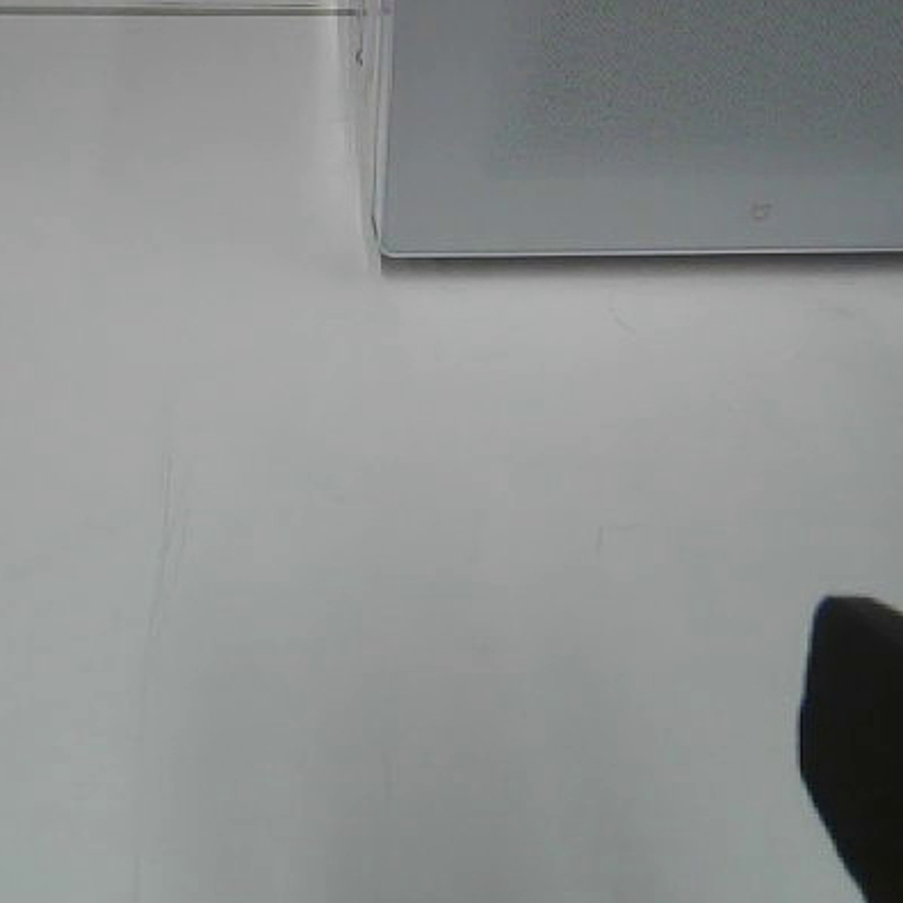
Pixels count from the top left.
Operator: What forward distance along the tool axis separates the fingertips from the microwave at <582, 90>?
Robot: 38.7 cm
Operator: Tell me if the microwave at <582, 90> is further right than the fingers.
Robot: yes
